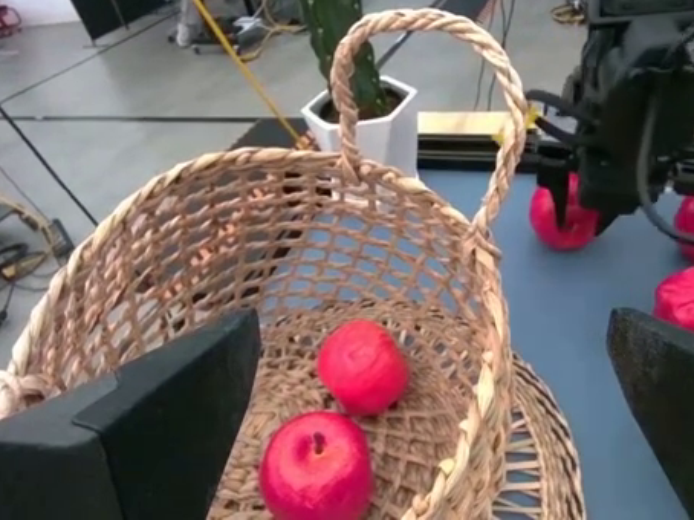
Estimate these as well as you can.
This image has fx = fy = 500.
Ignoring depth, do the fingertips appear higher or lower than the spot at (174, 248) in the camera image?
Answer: lower
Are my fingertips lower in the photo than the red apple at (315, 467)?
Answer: no
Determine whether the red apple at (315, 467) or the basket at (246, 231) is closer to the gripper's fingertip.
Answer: red apple
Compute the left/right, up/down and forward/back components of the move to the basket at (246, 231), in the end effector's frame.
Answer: left: 5.2 inches; down: 2.8 inches; forward: 11.5 inches
